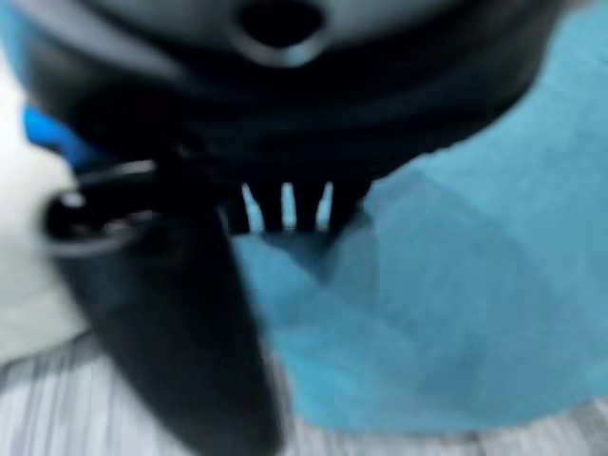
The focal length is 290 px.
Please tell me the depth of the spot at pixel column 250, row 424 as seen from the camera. Maybe 12.0 cm.
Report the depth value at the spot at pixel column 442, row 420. Close to 17.4 cm.
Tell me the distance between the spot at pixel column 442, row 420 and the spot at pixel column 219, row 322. roughly 16.6 cm
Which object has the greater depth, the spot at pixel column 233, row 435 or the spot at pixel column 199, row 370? The spot at pixel column 233, row 435 is more distant.
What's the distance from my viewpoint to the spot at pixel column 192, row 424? I'd say 10.0 cm.
